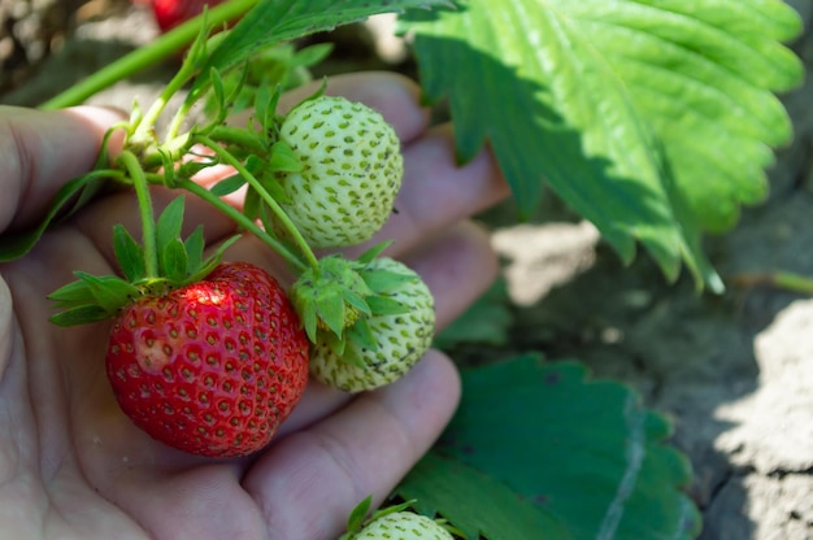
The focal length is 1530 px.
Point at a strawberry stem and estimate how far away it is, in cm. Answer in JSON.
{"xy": [264, 196], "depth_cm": 25.3}
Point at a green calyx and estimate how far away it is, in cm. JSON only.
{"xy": [138, 271], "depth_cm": 25.0}
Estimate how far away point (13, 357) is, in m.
0.267
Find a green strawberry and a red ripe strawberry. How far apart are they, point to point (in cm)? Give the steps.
Green strawberry: pixel (339, 171), depth ≈ 25.8 cm
Red ripe strawberry: pixel (211, 361), depth ≈ 24.3 cm
Gap in the image plane ≈ 3.7 cm
Depth gap = 25.8 - 24.3 = 1.5 cm
Distance = √(gap in the image plane² + depth gap²) = √(3.7² + 1.5²) = 4.0 cm
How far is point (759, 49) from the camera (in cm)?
32.1
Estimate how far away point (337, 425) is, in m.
0.296
